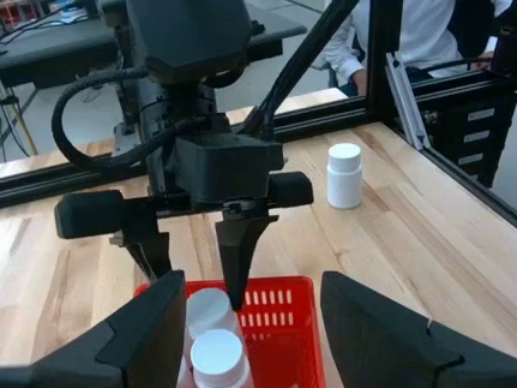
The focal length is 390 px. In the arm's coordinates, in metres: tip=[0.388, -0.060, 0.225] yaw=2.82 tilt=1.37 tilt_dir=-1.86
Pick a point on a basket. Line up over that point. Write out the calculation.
Basket: at (294, 362)
Going straight down, the gripper lands: below the picture
Error right in the picture ≈ 0.023 m
Error up in the picture ≈ 0.151 m
Picture right, in the arm's axes = (cos(yaw), sin(yaw)) = (cos(2.82), sin(2.82)) = (-0.949, 0.316)
Picture up, in the arm's axes = (-sin(yaw), cos(yaw)) = (-0.316, -0.949)
Move = error right × picture right + error up × picture up = 0.023 × (-0.949, 0.316) + 0.151 × (-0.316, -0.949) = (-0.070, -0.136) m
Target = tip + move = (0.388, -0.060) + (-0.070, -0.136) = (0.318, -0.196) m
Length of the move = √((-0.070)² + (-0.136)²) = 0.153 m
Already lined up (within 0.02 m)? 0.153 ≥ 0.02, so no
